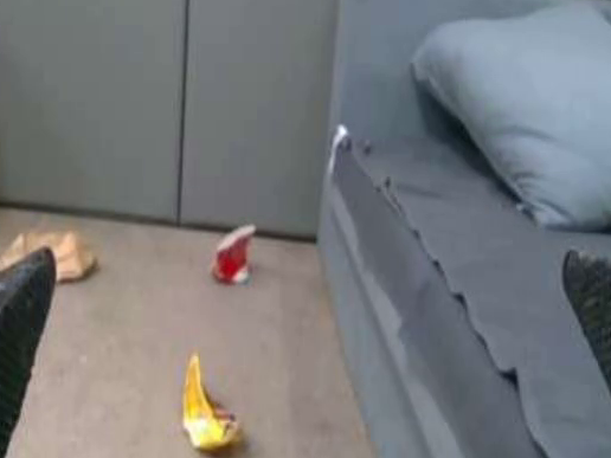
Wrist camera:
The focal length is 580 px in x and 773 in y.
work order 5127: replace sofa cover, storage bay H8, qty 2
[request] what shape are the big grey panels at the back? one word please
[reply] rectangular
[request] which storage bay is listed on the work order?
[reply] bay H8
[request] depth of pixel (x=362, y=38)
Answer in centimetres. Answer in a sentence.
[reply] From the lens, pixel (x=362, y=38) is about 141.7cm away.
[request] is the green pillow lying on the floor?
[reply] no, the pillow is blue-grey and it's on the sofa.
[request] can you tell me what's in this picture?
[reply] a few crumpled wrappers and a brown paper piece lie on a beige floor beside a grey-blue sofa with a pillow, with grey panels behind and dark gripper fingers at the edges.
